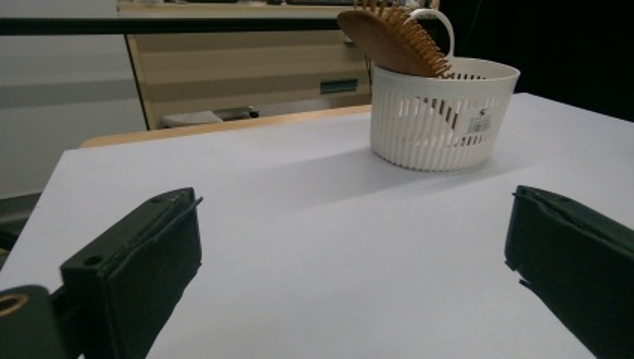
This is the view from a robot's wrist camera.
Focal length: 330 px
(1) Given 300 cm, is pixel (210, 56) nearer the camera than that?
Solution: Yes
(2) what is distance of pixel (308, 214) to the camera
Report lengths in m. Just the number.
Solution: 0.283
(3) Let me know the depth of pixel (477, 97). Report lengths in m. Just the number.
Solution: 0.313
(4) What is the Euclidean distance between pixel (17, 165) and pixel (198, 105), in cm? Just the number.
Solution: 69.8
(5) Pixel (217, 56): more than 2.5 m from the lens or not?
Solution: No
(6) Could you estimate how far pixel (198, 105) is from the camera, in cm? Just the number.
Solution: 141.8
